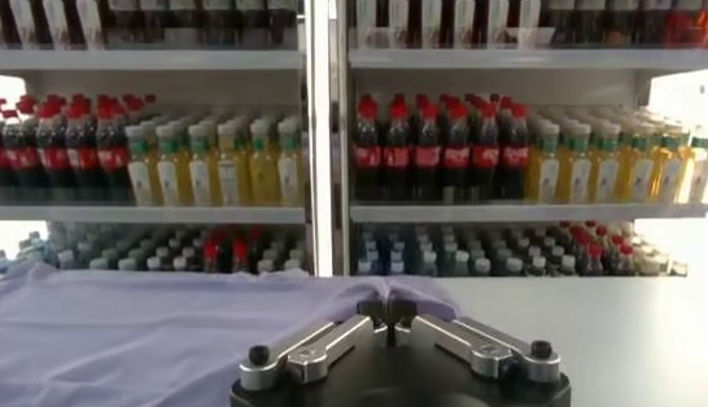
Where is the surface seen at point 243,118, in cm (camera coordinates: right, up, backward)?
(-28.5, 21.8, -113.1)

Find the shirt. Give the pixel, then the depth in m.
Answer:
(125, 346), 0.396 m

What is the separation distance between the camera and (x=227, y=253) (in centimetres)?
116.3

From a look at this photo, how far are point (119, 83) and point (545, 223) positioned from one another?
1371 millimetres

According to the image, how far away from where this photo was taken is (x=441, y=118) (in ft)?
3.449

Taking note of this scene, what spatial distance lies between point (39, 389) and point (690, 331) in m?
0.574

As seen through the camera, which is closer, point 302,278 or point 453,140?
point 302,278

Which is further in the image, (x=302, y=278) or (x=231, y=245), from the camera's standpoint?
(x=231, y=245)

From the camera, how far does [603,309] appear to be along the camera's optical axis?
0.439 metres

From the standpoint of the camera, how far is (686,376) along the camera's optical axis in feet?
1.106

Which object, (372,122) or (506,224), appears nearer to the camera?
(372,122)

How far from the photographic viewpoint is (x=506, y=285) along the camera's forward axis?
495 mm

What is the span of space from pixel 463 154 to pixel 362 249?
1.290ft

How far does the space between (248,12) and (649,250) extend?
1186 millimetres

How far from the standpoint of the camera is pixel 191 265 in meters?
1.143

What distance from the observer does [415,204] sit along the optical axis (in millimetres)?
1050

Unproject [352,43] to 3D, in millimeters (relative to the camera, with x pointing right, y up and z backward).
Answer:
(-3, 357, -971)

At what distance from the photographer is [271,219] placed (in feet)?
3.466
